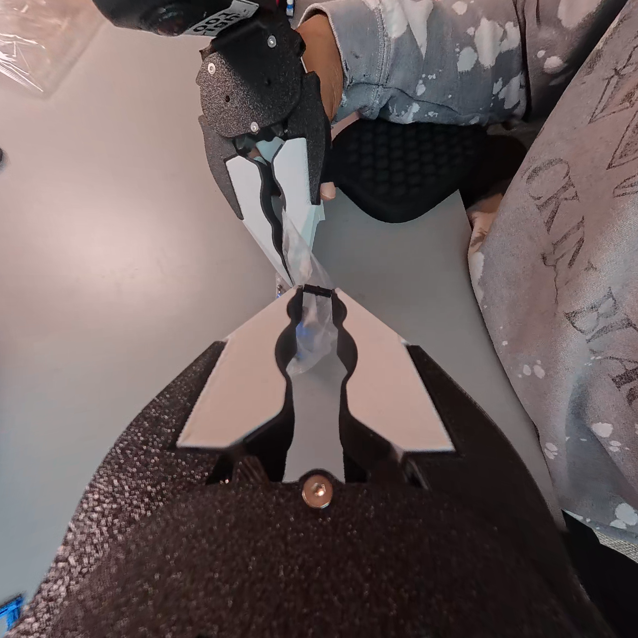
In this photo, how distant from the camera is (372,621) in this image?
0.038m

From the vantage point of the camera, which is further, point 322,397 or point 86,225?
point 86,225

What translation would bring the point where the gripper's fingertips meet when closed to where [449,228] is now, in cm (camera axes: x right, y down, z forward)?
(13.5, -7.9, 12.4)

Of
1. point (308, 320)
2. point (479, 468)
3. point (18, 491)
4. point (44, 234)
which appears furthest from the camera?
point (44, 234)

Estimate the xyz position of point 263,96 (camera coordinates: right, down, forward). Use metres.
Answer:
(-0.035, -0.139, 0.168)

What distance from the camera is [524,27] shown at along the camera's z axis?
0.244 m

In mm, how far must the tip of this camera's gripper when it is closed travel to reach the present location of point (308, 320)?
18

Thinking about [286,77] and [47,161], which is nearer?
[286,77]

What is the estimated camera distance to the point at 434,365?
0.087 metres

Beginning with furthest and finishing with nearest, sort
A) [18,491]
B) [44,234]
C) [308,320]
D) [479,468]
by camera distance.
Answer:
1. [44,234]
2. [18,491]
3. [308,320]
4. [479,468]

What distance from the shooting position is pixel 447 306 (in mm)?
252

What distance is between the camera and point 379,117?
0.934 feet

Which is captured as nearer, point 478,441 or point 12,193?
point 478,441

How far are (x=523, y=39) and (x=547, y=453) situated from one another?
0.367 m

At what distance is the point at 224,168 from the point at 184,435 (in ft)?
0.627

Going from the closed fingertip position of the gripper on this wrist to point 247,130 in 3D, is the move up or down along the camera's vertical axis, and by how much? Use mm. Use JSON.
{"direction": "up", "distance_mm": 110}

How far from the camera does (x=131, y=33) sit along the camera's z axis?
328 millimetres

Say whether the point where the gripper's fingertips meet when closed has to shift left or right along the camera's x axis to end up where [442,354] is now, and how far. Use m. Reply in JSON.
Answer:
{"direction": "right", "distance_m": 0.110}

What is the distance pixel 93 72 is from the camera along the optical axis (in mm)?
306

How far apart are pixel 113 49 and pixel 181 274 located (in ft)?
1.026

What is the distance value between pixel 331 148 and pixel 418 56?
0.325ft

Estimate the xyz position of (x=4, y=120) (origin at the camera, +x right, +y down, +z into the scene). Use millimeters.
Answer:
(-327, -206, 278)

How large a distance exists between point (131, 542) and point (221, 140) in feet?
0.719

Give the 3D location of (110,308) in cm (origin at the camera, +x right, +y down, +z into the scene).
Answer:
(-18.0, -0.9, 23.1)

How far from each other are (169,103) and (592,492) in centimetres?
56.1

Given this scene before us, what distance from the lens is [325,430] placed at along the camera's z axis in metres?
0.215

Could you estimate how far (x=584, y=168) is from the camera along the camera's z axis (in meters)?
0.181
